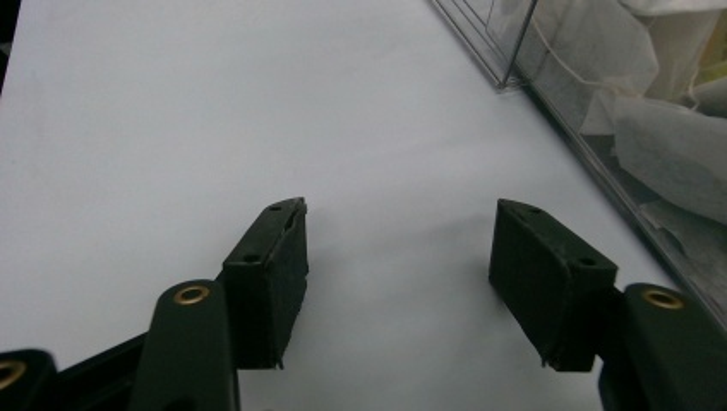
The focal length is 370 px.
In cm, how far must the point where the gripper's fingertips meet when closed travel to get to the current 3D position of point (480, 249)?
2.7

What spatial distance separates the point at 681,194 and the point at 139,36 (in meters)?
0.216

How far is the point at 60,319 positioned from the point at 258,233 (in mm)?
61

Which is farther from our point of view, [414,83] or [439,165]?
[414,83]

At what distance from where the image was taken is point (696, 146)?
8.8cm

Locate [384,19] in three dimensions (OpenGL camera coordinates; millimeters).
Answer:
(10, 87, -174)

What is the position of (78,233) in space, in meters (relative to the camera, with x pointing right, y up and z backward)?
(-0.082, -0.008, -0.106)

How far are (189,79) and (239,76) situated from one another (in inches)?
0.83

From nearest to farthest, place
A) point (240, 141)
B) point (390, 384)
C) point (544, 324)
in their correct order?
point (544, 324)
point (390, 384)
point (240, 141)

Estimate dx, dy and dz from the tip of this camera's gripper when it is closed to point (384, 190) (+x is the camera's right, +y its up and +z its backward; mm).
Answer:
(-2, 12, -12)

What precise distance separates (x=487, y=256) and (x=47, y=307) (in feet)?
0.395

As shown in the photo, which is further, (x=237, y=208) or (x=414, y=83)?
(x=414, y=83)

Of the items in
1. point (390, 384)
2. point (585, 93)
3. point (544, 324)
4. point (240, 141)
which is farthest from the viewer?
point (240, 141)

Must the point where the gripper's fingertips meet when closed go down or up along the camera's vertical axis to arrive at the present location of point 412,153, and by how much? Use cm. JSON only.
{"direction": "up", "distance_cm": 2.6}

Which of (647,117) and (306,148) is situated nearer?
(647,117)

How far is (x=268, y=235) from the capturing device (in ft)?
0.250

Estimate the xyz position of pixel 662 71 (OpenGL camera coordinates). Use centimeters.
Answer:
(7.6, 3.5, -9.4)

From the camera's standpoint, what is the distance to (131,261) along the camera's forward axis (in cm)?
10.0

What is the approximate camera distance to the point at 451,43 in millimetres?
164

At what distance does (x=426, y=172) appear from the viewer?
129 millimetres

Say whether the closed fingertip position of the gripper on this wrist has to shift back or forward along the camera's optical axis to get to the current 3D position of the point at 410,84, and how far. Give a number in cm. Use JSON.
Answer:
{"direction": "forward", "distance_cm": 3.8}

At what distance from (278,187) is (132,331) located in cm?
5.3

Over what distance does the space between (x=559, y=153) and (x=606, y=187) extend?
1.9 cm

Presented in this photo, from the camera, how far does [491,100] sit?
14.6 cm

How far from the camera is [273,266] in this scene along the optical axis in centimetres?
6.8

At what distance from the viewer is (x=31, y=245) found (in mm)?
104

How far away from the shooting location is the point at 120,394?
58 millimetres
